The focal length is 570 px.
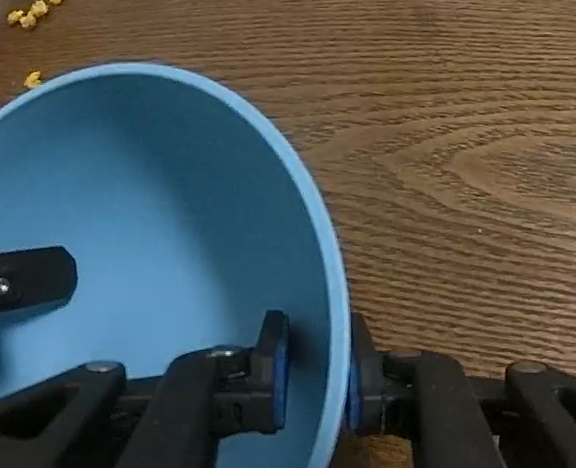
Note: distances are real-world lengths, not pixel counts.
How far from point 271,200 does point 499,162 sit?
0.107 metres

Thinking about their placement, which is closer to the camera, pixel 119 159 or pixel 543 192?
pixel 119 159

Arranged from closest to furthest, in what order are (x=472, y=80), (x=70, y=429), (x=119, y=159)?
(x=70, y=429)
(x=119, y=159)
(x=472, y=80)

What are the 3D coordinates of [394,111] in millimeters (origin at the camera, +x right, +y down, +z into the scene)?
(43, -49, 224)

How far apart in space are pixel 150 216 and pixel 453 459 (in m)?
0.134

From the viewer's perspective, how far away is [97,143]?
6.47 inches

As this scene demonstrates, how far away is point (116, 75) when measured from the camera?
0.145 meters

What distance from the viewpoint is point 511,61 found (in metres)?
0.216

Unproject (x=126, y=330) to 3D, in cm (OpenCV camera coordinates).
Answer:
(-5.4, 3.3, 18.3)

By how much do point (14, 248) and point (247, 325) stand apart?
0.082 m

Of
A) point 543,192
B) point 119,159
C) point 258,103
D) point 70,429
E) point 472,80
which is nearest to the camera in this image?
point 70,429

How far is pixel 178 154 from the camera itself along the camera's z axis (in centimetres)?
15.9

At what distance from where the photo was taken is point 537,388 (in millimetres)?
80

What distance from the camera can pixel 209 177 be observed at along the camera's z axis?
158 mm

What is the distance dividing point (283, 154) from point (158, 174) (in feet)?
0.192

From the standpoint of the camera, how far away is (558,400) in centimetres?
8.0

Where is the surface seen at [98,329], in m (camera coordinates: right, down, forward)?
(-0.064, 0.033, 0.184)

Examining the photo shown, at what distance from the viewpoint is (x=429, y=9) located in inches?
9.20

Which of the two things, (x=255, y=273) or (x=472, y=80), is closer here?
(x=255, y=273)

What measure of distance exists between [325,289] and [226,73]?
0.536ft

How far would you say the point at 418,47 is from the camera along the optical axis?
0.229 m

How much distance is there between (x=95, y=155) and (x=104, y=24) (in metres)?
0.157

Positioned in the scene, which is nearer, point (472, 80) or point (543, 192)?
point (543, 192)
